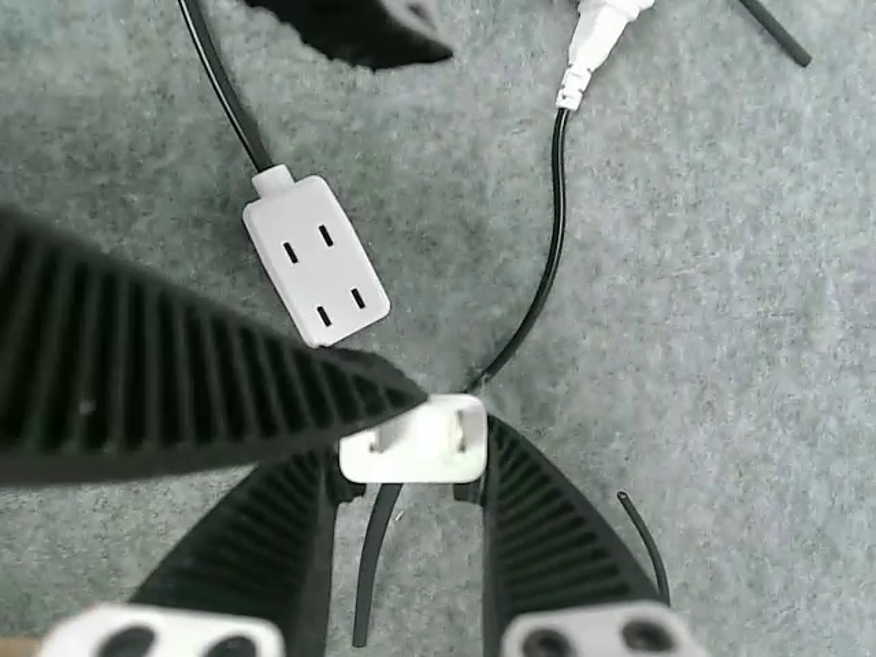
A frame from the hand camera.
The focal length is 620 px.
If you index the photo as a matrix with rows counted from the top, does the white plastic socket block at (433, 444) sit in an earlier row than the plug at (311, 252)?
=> No
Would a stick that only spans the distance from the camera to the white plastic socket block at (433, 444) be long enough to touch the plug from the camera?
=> No
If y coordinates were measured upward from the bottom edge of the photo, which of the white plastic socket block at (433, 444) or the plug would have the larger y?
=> The plug
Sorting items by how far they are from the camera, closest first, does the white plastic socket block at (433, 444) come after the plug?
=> No
